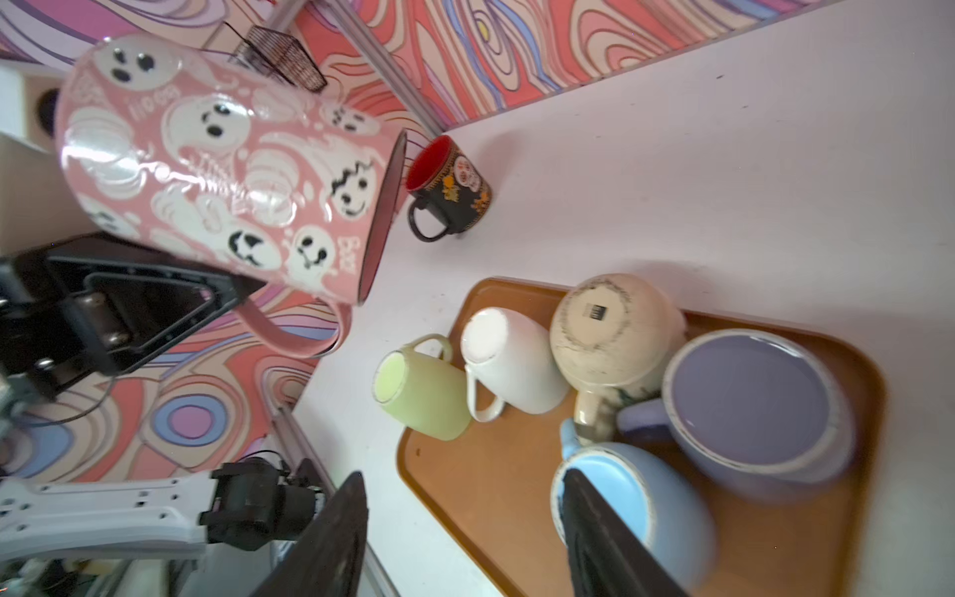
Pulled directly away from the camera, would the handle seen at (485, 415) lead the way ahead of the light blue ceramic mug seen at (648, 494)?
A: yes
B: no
A
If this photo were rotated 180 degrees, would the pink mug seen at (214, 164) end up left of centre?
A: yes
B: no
B
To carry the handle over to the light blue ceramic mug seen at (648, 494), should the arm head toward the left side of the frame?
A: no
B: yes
A
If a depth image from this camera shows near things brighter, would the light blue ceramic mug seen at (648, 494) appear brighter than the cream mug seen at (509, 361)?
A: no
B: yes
B
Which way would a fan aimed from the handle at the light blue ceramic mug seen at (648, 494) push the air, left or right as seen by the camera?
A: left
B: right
B
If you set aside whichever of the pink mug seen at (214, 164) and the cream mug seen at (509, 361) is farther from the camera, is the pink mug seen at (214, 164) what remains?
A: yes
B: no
A
